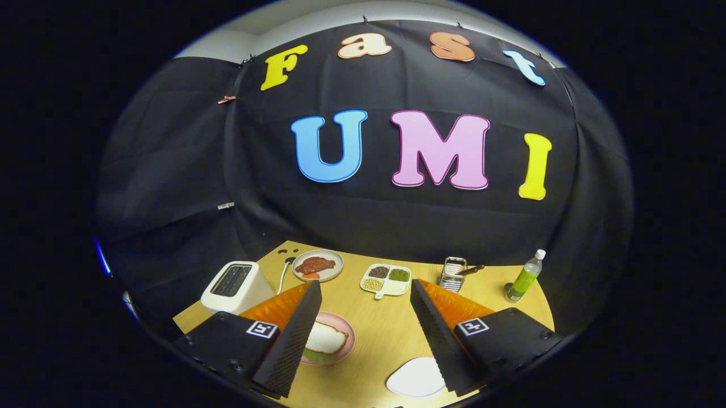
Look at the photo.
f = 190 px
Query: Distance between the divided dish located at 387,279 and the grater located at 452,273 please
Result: 21.5 cm
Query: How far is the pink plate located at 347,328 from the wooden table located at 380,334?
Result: 8.3 cm
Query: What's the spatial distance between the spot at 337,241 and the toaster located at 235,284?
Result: 53.3 cm
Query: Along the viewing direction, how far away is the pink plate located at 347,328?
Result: 37.6 cm
